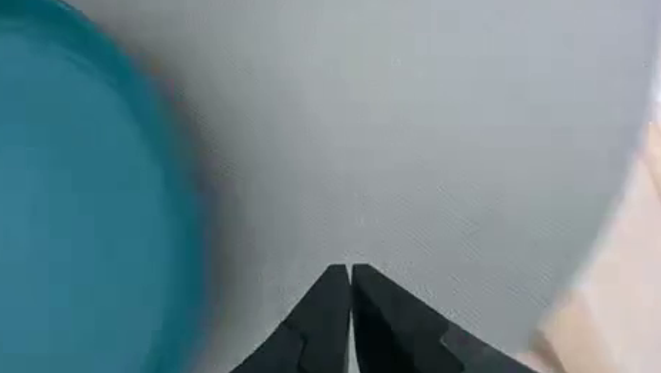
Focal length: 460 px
distance from the placemat at column 457, row 99 to the plate at column 0, row 213 is roughly 0.19 m
From the viewpoint of this photo, the placemat at column 457, row 99 is 0.16 m away.
The plate at column 0, row 213 sits 0.19 m from the camera.
Straight-line distance, the surface at column 119, row 193 to the surface at column 600, row 190: 0.17 m.
Comparing the surface at column 307, row 333 and the surface at column 119, row 193, the smaller distance from the camera belongs to the surface at column 307, row 333.
The distance from the camera to the surface at column 574, row 300 is 0.15 m.
In the real scene, the surface at column 32, row 9 and the surface at column 574, row 300 are separated by 0.23 m, point to point.
From the viewpoint of this photo, the surface at column 32, row 9 is 0.18 m away.
